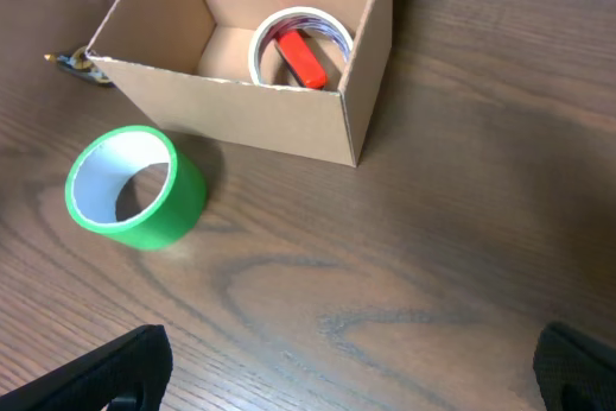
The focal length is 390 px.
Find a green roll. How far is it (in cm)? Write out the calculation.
Pixel: (133, 147)
Edges: (88, 146), (179, 237)
Size in pixels = sqrt((179 - 88)**2 + (237 - 146)**2) = 129 px
Real size ~ 9.9 cm
Distance = focal length * real size / size in pixels = 390 * 9.9 / 129 = 29.9 cm
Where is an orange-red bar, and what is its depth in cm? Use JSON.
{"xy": [308, 70], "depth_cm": 31.8}
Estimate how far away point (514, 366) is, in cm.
26.0
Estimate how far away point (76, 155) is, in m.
0.36
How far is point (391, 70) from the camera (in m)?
0.36
